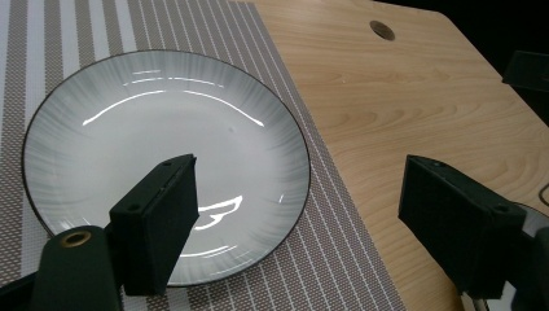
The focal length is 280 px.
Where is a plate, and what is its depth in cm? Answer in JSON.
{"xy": [153, 106], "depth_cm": 22.6}
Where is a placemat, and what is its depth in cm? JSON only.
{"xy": [323, 272], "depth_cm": 20.7}
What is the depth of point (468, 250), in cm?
6.8
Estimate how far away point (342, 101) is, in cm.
32.0
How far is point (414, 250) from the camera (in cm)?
24.8
